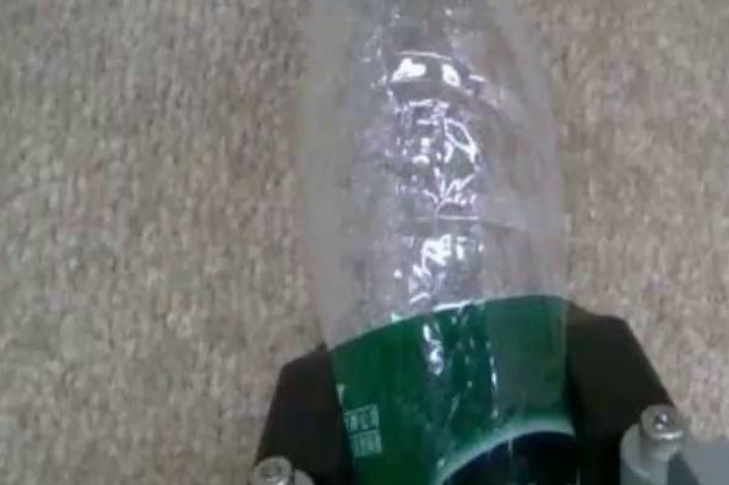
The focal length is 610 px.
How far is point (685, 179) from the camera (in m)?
0.16
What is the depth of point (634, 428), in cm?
8.9
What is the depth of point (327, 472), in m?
0.09
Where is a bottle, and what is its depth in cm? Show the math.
Position in the image: (426, 129)
Edge pixels: (307, 258), (561, 232)
Size in the image = sqrt((561 - 307)^2 + (258 - 232)^2) = 255 px
Physical size: about 4.5 cm
Distance from the camera = focal length * physical size / size in the image = 610 * 4.5 / 255 = 10.8 cm
